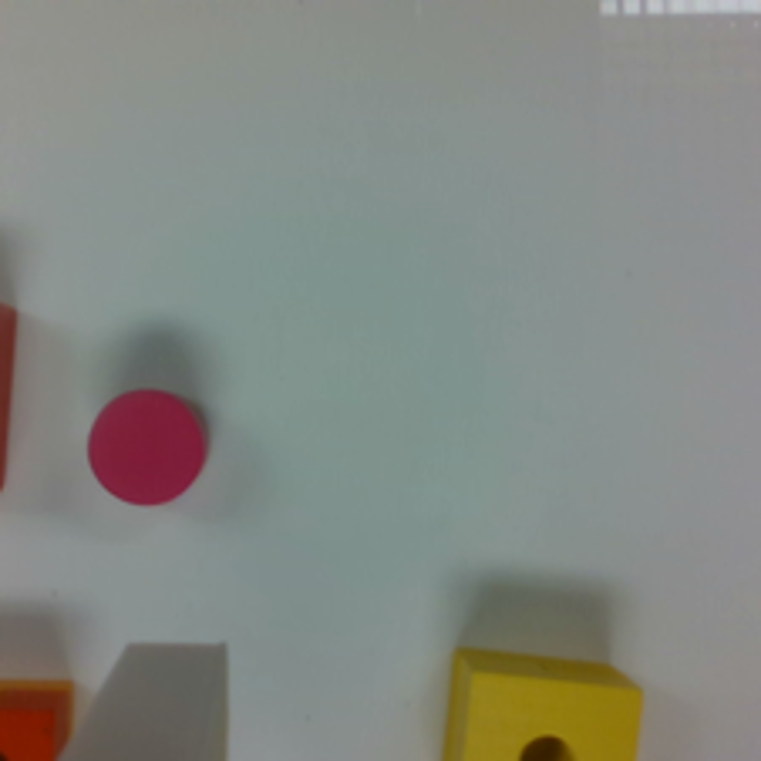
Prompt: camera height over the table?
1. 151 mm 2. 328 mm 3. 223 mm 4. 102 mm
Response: 2. 328 mm

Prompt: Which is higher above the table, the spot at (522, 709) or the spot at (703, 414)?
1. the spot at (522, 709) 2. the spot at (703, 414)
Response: 1. the spot at (522, 709)

